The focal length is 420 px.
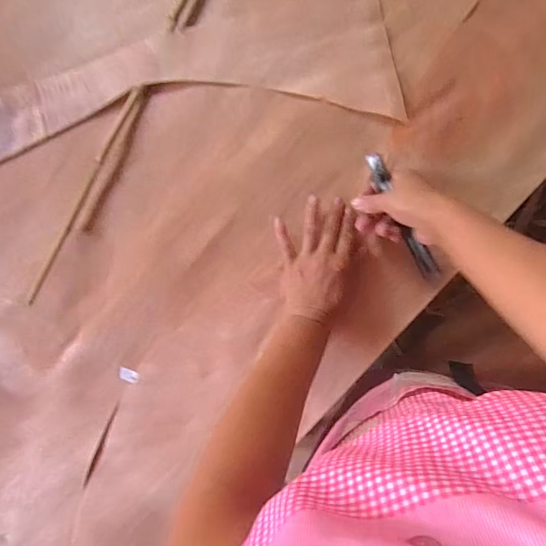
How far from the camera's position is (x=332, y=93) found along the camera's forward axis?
0.51 m

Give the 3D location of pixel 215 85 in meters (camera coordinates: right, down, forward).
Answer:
(-0.064, -0.227, 0.544)

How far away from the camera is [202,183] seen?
53.7cm

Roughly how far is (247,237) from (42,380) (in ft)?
1.02

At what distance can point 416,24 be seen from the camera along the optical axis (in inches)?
19.74

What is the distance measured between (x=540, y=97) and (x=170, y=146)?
0.45 meters

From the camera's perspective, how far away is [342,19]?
513mm

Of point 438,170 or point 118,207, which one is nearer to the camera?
point 438,170

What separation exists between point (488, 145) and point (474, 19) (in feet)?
0.49

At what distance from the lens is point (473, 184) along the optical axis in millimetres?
485

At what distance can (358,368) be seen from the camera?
1.646 feet

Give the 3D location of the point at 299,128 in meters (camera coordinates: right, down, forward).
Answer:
(0.036, -0.174, 0.520)

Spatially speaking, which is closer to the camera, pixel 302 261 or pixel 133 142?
pixel 302 261

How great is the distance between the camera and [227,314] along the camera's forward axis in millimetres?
524

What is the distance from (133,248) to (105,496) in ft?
0.99

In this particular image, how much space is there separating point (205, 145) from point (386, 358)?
0.95 m

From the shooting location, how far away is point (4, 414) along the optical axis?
1.891 feet

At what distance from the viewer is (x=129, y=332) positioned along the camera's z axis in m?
0.54

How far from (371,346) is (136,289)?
296 millimetres

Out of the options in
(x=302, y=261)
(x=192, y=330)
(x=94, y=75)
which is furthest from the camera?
(x=94, y=75)

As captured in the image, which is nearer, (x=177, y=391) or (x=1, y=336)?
(x=177, y=391)

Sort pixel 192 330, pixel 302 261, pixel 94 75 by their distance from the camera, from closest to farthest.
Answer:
pixel 302 261
pixel 192 330
pixel 94 75

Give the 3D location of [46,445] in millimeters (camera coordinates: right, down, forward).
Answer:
(-269, 212, 550)
